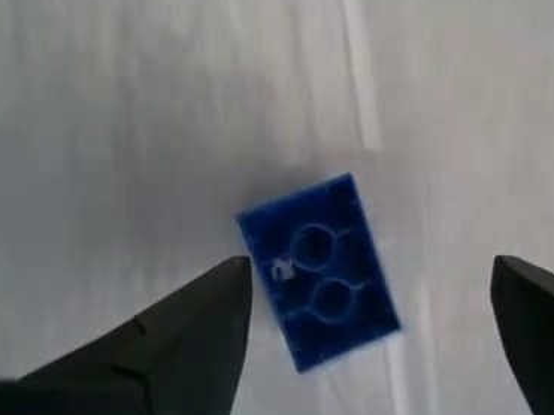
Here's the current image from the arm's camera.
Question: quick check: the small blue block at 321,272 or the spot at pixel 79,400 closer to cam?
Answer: the spot at pixel 79,400

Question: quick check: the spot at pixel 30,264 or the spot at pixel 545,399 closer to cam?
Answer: the spot at pixel 545,399

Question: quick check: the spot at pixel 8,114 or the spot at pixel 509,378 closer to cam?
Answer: the spot at pixel 8,114

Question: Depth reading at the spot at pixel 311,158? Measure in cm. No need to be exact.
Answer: about 15 cm

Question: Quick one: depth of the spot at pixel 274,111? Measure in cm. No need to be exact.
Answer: about 15 cm

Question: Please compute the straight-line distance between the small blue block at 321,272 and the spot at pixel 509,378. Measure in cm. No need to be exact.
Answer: about 10 cm

